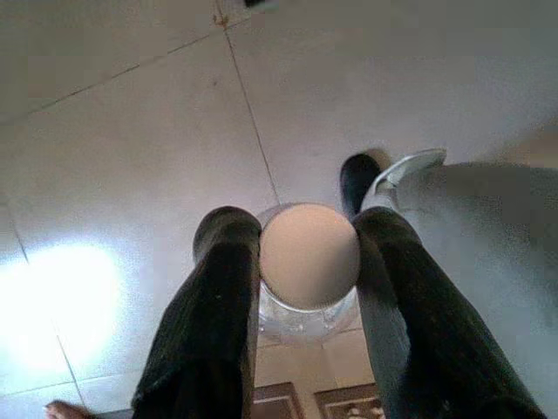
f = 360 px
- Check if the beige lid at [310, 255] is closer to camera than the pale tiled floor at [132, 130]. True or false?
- True.
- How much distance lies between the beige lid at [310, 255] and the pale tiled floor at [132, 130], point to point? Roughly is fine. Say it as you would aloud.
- Sixty-five centimetres.
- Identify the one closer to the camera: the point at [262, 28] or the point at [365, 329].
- The point at [365, 329].
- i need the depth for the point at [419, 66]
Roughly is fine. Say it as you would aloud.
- Fifty-seven centimetres.
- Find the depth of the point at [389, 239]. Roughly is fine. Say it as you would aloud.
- Eight centimetres.
